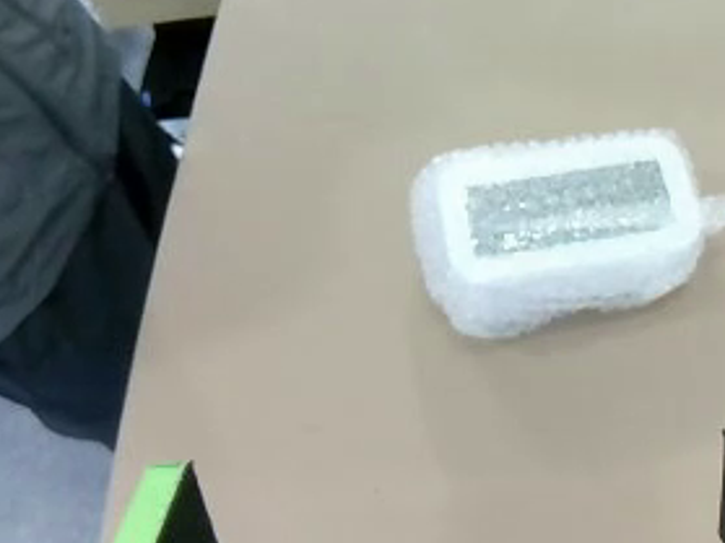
Tell me the distance between pixel column 650, row 19 and pixel column 48, row 120. In m, please. Tell me briefly.
Answer: I'd say 0.441 meters.
What is the distance between the camera and pixel column 58, row 136, in m? Tell me briefly.
Answer: About 0.692 meters from the camera.
Find the distance between pixel column 48, row 120 and the camera. In m, please. Tell me briefly.
Answer: 0.680 meters.
If I'm looking through this camera, how far away is pixel column 650, row 19, in m? Tell me briefly.
Answer: The depth is 0.590 meters.
